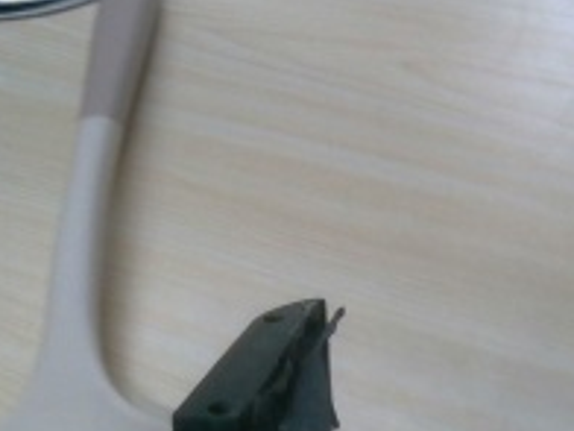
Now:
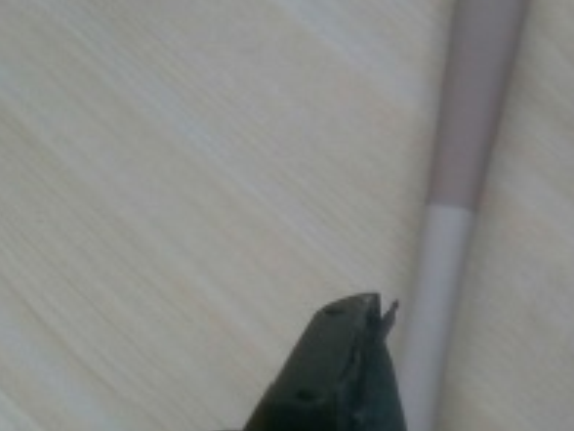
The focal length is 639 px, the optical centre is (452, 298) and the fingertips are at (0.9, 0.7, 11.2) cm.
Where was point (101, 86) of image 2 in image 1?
out of view
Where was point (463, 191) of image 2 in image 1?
[107, 106]
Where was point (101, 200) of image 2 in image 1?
out of view
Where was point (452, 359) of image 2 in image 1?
[114, 224]
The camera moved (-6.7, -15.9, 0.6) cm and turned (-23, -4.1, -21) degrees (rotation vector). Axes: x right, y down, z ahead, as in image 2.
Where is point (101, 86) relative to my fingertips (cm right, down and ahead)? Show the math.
In image 1: out of view, so can't triangulate
Depth by eye ≈ 20.0 cm
Right of the camera = (x - centre x) · depth / focal length = (101 - 452) · 20.0 / 639 = -11.0 cm
Down from the camera = (y - centre y) · depth / focal length = (86 - 298) · 20.0 / 639 = -6.6 cm
Offset = (right, down, depth) - fingertips = (-11.0, -6.6, 20.0) - (0.9, 0.7, 11.2) = (-11.9, -7.3, 8.8) cm
Between the fingers? no
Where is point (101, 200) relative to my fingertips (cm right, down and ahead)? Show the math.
In image 1: out of view, so can't triangulate
Depth by eye ≈ 19.4 cm
Right of the camera = (x - centre x) · depth / focal length = (101 - 452) · 19.4 / 639 = -10.7 cm
Down from the camera = (y - centre y) · depth / focal length = (200 - 298) · 19.4 / 639 = -3.0 cm
Offset = (right, down, depth) - fingertips = (-10.7, -3.0, 19.4) - (0.9, 0.7, 11.2) = (-11.6, -3.7, 8.2) cm
Between the fingers? no
